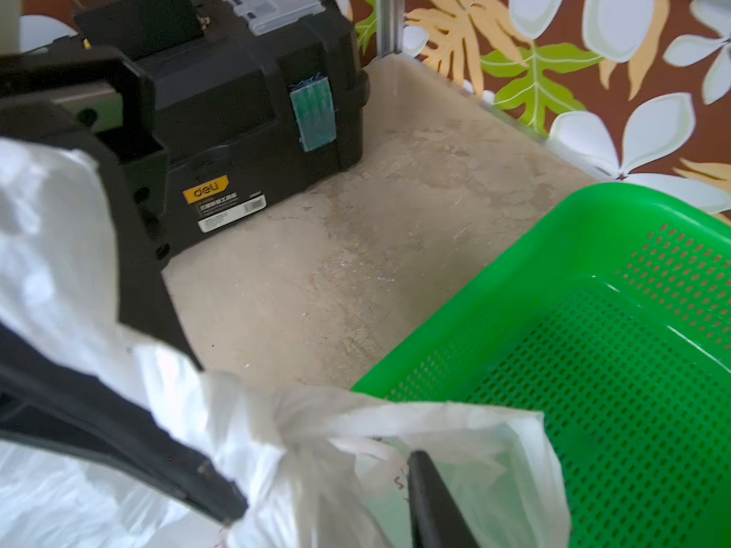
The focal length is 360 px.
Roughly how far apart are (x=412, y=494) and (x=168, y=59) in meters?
0.405

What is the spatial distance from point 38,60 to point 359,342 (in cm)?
32.1

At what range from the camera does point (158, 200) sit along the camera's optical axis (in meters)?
0.119

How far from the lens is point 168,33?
339 mm

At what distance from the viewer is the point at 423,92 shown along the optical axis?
600 mm

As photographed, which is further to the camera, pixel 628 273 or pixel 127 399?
pixel 628 273

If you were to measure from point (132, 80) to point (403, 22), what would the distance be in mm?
710

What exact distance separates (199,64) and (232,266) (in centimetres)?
20.4

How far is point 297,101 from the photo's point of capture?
0.381 meters

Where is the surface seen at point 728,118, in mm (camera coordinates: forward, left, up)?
(375, -375, 150)

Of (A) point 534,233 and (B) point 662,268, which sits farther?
(B) point 662,268

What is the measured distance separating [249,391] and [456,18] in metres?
0.669

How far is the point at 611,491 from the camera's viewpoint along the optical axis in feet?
0.956

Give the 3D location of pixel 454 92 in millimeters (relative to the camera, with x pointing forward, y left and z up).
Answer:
(593, -147, 281)

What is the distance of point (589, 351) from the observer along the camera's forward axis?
35.0 centimetres

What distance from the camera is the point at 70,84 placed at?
86mm

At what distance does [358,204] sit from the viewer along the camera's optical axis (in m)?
0.474

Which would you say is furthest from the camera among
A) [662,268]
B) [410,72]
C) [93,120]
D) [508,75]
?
[410,72]

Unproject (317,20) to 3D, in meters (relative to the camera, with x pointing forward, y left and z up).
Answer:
(0.366, 0.050, 0.246)

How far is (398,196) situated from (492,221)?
0.124 m

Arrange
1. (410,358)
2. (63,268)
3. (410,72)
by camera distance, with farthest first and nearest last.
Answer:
(410,72) > (410,358) > (63,268)

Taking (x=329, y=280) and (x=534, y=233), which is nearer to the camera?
(x=534, y=233)

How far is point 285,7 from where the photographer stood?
37.8 cm
